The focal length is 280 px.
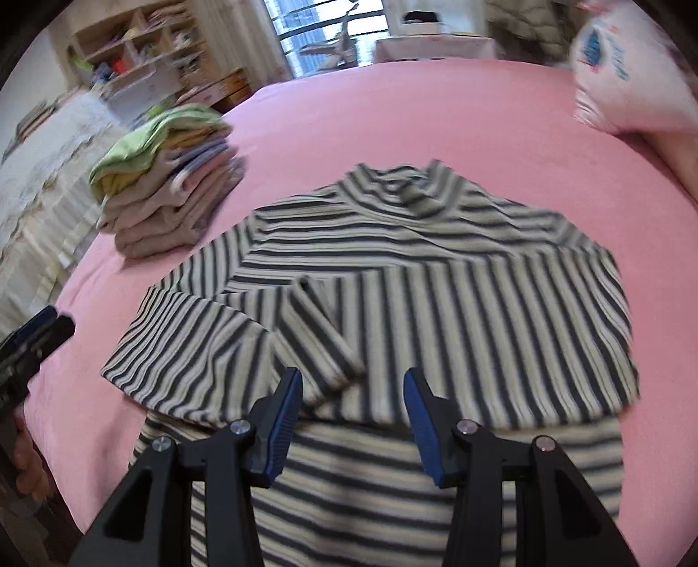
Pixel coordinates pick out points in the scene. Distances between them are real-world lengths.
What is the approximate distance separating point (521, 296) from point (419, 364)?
0.102 m

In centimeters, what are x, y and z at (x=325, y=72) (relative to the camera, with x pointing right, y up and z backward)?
(-16.5, 144.6, -147.2)

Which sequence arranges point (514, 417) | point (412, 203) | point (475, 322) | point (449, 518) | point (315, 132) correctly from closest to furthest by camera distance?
point (449, 518) < point (514, 417) < point (475, 322) < point (412, 203) < point (315, 132)

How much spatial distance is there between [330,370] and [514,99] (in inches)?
28.61

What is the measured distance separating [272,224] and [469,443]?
0.312 meters

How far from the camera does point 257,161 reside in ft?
1.575

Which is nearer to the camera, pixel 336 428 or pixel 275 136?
pixel 336 428

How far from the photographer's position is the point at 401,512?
0.405 ft

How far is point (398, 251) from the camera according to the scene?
0.825 ft

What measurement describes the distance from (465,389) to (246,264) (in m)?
0.246

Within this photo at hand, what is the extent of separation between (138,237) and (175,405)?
33.6 cm

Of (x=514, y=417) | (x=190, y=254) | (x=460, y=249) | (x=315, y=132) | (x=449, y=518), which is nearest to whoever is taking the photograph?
(x=449, y=518)

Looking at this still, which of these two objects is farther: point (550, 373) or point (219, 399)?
point (219, 399)

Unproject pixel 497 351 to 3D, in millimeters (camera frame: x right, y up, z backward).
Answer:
(105, -47, -171)

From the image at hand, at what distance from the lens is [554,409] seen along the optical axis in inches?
5.22

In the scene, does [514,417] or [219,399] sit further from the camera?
[219,399]

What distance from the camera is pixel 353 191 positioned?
1.049 ft

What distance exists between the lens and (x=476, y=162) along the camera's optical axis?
0.321 m

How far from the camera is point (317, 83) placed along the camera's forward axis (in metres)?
0.891

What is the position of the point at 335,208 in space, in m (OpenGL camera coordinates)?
(-0.015, 0.087, -0.309)

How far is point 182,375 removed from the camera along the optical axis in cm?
21.3

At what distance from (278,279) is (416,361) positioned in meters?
0.153

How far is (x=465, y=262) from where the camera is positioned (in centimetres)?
22.5
